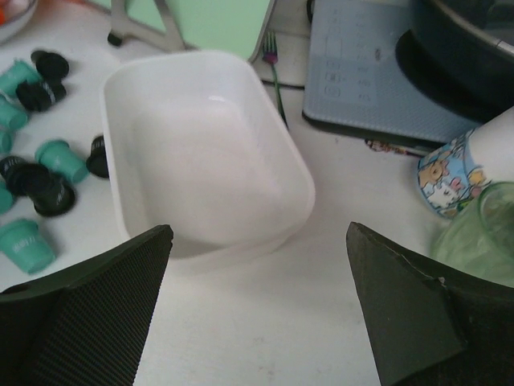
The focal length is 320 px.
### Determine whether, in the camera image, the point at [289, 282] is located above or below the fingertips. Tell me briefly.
In the camera image, the point at [289, 282] is below the fingertips.

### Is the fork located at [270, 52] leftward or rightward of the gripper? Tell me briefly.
Hmm, right.

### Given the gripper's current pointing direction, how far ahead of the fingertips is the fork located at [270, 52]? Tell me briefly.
Approximately 37.7 cm.

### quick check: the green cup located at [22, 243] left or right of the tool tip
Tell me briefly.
Pretty sure it's left.

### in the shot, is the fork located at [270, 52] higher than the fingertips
Yes.

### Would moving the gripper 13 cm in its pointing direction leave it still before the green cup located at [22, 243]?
no

